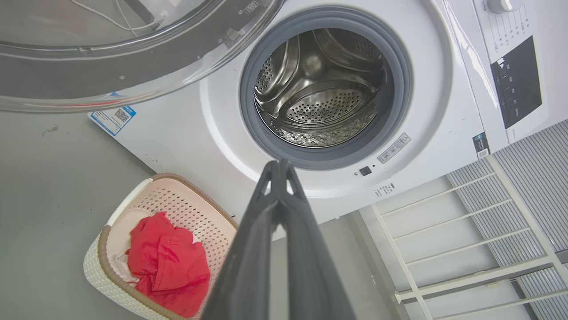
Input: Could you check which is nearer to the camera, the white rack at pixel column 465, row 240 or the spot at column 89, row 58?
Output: spot at column 89, row 58
